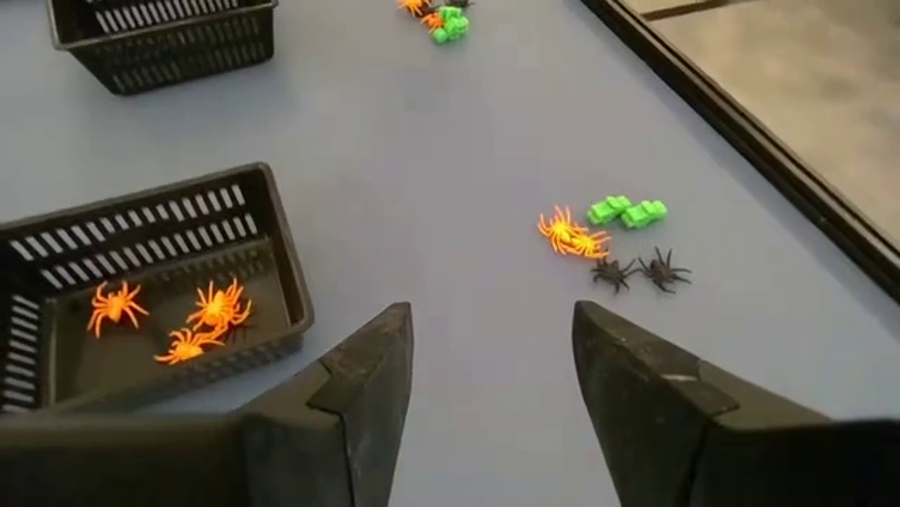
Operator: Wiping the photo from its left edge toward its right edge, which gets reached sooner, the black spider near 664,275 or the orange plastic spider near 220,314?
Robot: the orange plastic spider
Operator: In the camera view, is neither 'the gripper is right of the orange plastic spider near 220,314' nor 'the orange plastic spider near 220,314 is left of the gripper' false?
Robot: yes
